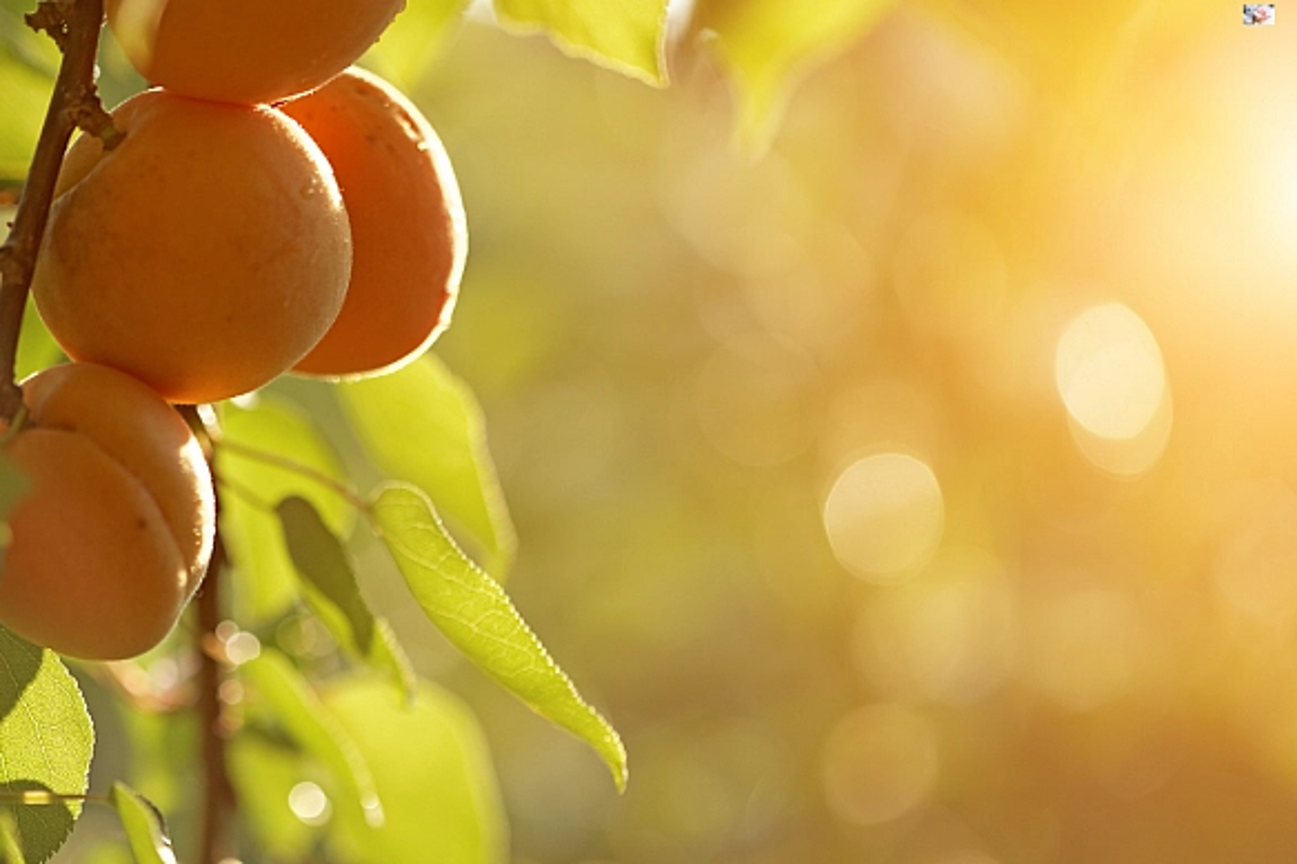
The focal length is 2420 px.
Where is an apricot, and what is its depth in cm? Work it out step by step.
Location: (194, 247)
Edges: (36, 303), (338, 194)
Apparent size = sqrt((338 - 36)**2 + (303 - 194)**2) = 321 px
True size ~ 4.2 cm
Distance from the camera = focal length * true size / apparent size = 2420 * 4.2 / 321 = 31.7 cm
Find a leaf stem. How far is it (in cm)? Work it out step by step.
Location: (300, 471)
Edges: (218, 438), (371, 505)
Apparent size = sqrt((371 - 218)**2 + (505 - 438)**2) = 167 px
True size ~ 2.9 cm
Distance from the camera = focal length * true size / apparent size = 2420 * 2.9 / 167 = 42.0 cm
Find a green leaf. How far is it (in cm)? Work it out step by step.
Location: (485, 620)
Edges: (376, 496), (625, 785)
Apparent size = sqrt((625 - 376)**2 + (785 - 496)**2) = 381 px
True size ~ 5.8 cm
Distance from the camera = focal length * true size / apparent size = 2420 * 5.8 / 381 = 36.8 cm
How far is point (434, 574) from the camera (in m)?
0.378
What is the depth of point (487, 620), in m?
0.368
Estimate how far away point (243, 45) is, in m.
0.320
